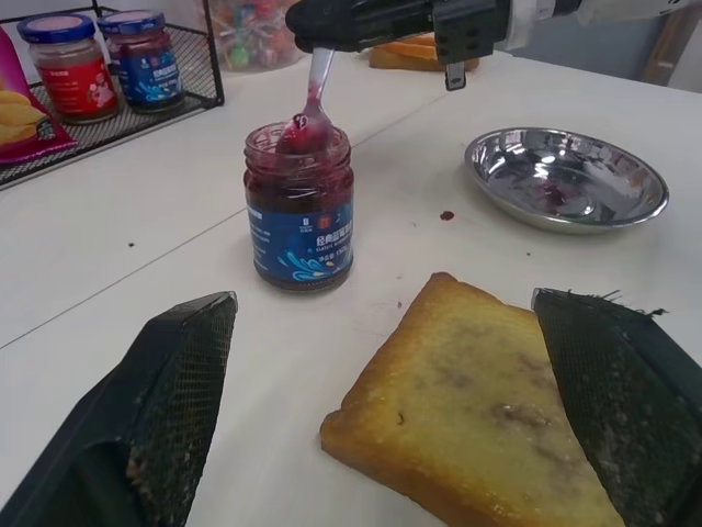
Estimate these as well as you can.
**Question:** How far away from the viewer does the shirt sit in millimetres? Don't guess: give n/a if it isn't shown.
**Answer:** n/a

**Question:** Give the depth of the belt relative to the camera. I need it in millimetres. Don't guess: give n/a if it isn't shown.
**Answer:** n/a

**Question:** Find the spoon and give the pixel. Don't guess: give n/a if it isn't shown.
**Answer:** column 309, row 104

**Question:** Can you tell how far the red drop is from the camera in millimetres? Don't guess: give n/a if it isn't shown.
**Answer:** Its depth is about 308 mm.

